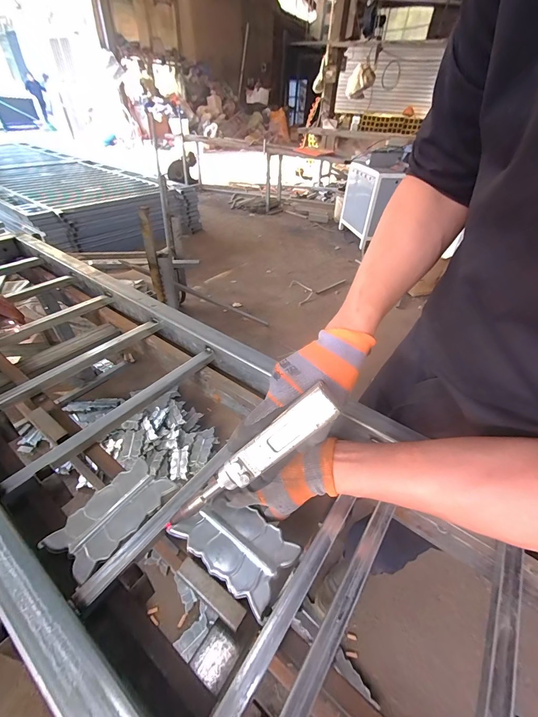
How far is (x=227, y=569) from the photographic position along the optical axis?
322 mm

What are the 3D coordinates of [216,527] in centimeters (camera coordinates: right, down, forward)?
(-6.1, 19.7, 35.4)

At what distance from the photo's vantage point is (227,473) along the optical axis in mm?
322

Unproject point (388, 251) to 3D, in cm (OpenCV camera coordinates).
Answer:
(14.0, -12.5, 35.5)

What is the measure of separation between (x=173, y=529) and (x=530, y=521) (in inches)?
13.58

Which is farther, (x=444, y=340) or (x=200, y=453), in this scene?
(x=200, y=453)

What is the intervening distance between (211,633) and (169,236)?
6.724 feet

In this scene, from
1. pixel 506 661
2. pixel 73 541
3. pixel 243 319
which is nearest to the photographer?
pixel 506 661

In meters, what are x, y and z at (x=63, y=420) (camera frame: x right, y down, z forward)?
(-0.325, 0.099, 0.480)

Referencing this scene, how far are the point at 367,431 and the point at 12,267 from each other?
3.438 feet

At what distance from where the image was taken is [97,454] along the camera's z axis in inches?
17.85

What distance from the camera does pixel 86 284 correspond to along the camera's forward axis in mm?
818

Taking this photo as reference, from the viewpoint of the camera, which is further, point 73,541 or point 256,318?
point 256,318

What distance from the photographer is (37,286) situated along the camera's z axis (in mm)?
770

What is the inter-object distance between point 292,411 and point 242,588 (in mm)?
192

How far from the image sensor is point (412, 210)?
1.145ft

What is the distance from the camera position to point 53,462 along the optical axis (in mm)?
409

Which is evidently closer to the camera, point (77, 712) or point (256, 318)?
point (77, 712)

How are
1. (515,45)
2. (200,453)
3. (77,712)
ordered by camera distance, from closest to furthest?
1. (515,45)
2. (77,712)
3. (200,453)

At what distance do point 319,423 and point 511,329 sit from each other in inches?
6.50

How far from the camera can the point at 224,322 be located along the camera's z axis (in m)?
2.262

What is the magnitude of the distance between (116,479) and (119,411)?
110 mm

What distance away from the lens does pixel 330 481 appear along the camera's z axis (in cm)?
33.6
